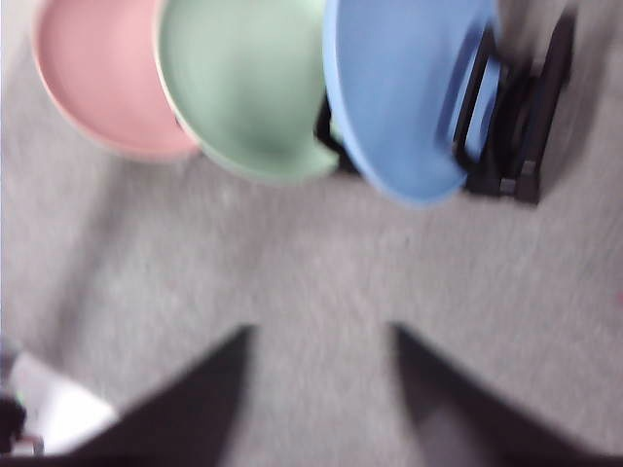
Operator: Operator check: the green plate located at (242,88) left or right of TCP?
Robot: Left
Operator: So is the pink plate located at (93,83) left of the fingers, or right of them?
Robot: Left
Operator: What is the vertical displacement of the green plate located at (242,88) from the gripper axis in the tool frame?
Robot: 5.1 cm up
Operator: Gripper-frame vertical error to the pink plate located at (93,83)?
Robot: 5.1 cm up
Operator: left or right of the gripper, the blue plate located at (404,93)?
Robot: Right
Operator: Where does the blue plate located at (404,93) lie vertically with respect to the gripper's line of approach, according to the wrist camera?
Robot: 5.1 cm up
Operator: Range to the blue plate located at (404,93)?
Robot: 31.0 cm
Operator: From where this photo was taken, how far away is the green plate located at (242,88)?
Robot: 38.0 cm
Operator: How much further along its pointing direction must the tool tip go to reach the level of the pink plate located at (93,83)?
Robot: 37.0 cm
